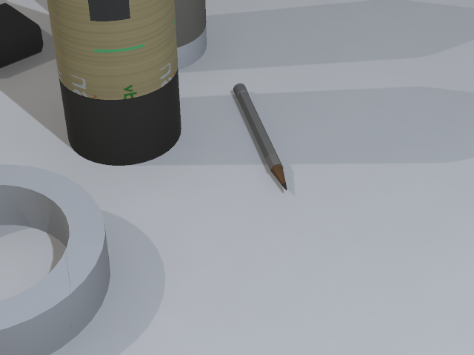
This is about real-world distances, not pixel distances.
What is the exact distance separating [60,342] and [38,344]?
1.0 cm

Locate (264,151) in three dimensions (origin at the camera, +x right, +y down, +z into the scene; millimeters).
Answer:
(14, -13, 459)

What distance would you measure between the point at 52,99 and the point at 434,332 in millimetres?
253

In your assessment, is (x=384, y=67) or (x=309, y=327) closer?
(x=309, y=327)

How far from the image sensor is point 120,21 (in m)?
0.409

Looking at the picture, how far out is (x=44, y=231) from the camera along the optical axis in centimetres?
42.1

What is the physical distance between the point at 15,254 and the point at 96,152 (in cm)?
7.4

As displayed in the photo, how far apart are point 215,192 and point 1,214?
101 mm

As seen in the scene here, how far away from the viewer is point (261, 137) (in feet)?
1.530

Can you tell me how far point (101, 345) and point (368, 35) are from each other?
0.284 meters

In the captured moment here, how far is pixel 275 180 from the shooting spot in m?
0.450

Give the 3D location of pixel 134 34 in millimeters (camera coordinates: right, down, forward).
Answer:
(-47, -66, 416)

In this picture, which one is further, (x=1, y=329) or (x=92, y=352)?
(x=92, y=352)

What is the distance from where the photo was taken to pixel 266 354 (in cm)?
36.3

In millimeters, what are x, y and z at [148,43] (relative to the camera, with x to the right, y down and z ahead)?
(-41, -63, 423)

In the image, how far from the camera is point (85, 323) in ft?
1.226

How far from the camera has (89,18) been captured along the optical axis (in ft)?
1.339

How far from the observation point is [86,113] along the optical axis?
0.444 metres

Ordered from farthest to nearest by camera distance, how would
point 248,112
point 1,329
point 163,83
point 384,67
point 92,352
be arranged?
point 384,67
point 248,112
point 163,83
point 92,352
point 1,329

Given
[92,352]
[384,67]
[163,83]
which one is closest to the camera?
[92,352]

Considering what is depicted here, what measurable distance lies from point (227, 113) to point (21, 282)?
15.6 cm

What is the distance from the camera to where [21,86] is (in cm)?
51.8

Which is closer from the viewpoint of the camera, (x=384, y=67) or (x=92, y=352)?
(x=92, y=352)
